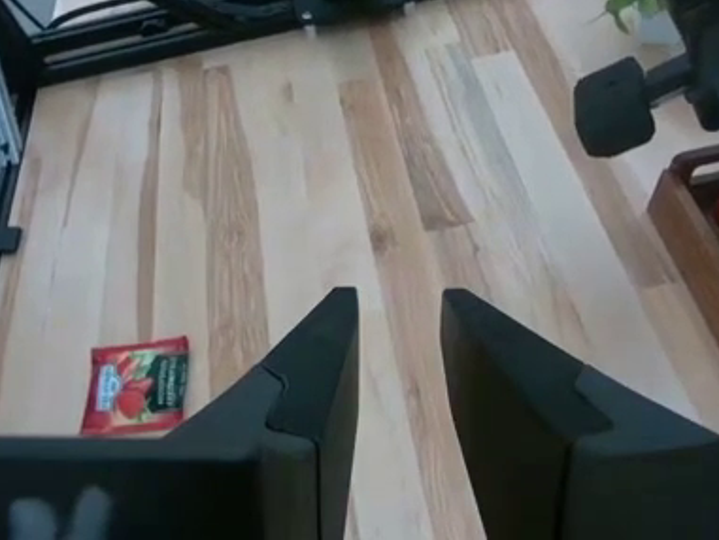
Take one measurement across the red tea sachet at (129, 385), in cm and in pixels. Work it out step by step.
True size ≈ 7.0 cm
Edges: (91, 385), (185, 385)
Size in the image = 185 − 91 = 94 px
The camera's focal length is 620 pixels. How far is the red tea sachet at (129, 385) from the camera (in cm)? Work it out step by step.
Depth = focal length × true size ÷ size in the image = 620 × 7.0 ÷ 94 = 46.2 cm
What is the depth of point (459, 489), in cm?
37.1
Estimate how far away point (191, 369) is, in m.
0.443
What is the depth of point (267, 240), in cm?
50.1
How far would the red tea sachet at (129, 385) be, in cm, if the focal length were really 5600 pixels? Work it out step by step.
Depth = focal length × true size ÷ size in the image = 5600 × 7.0 ÷ 94 = 417.0 cm
